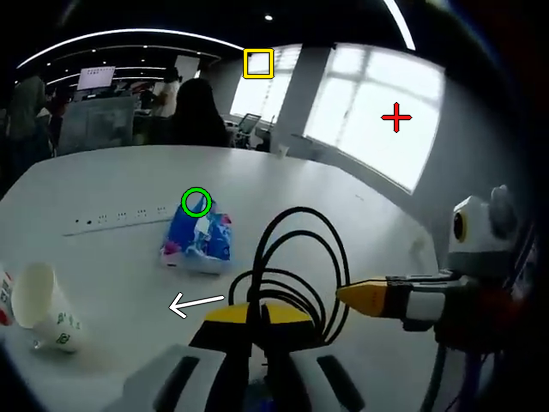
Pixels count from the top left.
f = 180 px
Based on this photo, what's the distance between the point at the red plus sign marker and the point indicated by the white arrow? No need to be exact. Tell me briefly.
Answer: ~2.6 m
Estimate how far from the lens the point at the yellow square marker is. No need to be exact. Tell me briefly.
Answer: Estimated at 3.2 m.
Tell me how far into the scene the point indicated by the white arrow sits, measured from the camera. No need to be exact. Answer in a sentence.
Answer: The camera is 0.2 m from the point indicated by the white arrow.
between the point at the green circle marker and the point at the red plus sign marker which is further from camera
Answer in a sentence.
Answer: The point at the red plus sign marker is deeper.
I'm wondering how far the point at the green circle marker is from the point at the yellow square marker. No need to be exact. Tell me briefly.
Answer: roughly 4.7 m
